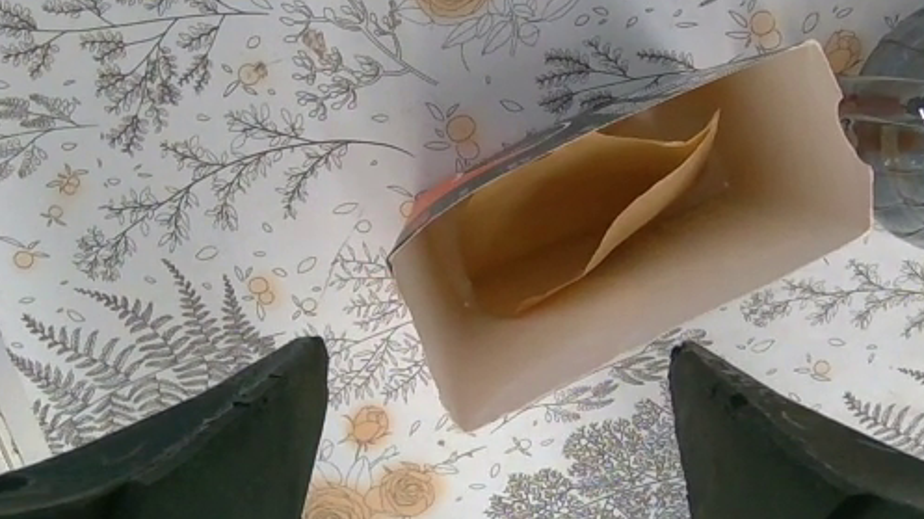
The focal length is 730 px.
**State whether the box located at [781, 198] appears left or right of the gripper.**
right

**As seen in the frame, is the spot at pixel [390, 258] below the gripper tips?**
no

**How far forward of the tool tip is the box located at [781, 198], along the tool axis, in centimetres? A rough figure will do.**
10 centimetres

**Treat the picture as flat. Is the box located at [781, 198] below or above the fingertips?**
above

